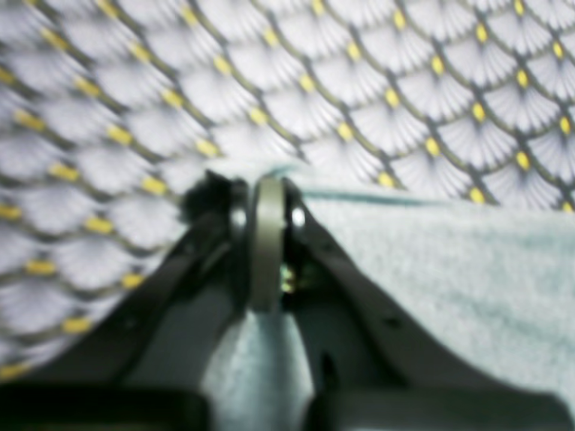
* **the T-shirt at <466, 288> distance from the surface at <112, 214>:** 145 mm
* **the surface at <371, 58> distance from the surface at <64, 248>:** 153 mm
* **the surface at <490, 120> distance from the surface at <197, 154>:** 125 mm
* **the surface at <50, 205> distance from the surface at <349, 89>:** 135 mm
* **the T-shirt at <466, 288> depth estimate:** 135 mm
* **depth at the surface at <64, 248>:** 122 mm
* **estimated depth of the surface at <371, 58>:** 149 mm
